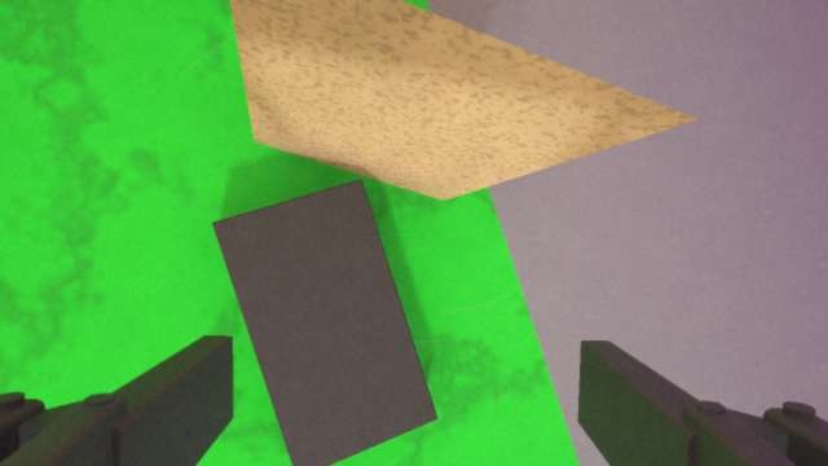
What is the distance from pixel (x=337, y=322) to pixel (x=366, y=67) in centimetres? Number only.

14.0

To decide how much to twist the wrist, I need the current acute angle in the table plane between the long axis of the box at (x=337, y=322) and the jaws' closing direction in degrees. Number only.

71

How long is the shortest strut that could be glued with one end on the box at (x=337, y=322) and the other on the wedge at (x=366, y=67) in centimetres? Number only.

0.7

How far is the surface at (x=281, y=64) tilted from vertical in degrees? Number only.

0

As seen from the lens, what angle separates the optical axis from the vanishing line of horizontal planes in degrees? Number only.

75

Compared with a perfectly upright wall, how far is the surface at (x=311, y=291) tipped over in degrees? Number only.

90

